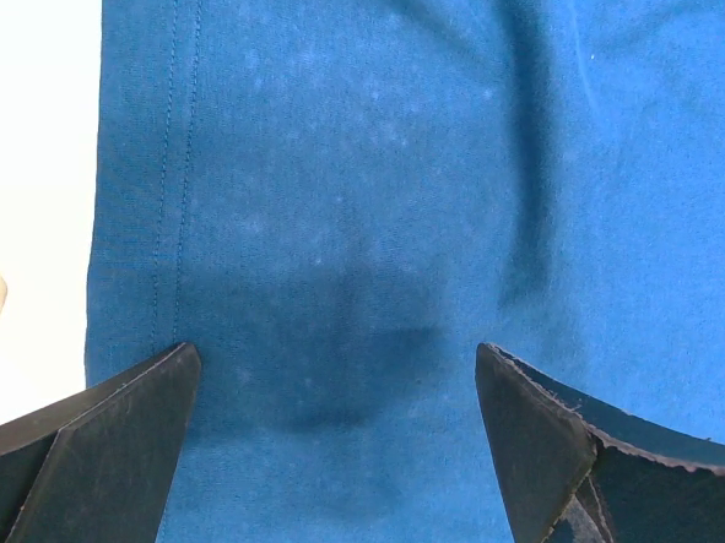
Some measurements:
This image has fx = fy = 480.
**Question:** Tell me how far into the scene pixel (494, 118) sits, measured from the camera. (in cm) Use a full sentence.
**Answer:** From the viewpoint of this photo, pixel (494, 118) is 16.1 cm away.

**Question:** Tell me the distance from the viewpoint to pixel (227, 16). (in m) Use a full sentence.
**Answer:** The range from the camera to pixel (227, 16) is 0.137 m.

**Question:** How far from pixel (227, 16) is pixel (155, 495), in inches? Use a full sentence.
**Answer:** Pixel (155, 495) and pixel (227, 16) sit about 5.1 in from each other.

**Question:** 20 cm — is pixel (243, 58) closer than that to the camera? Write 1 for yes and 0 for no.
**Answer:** 1

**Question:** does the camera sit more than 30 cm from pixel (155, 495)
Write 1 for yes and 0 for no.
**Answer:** 0

